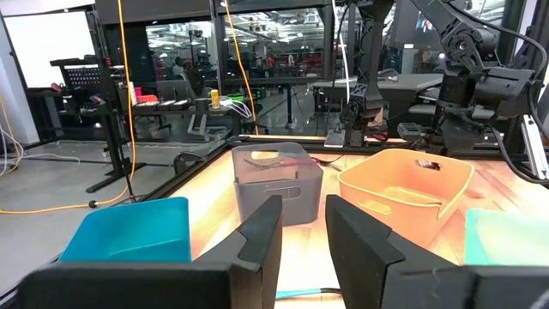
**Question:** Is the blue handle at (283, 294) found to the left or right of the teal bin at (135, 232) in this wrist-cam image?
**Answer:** Right

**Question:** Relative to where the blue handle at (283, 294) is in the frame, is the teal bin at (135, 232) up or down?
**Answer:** Up

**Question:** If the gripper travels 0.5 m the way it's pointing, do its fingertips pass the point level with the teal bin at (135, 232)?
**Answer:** Yep

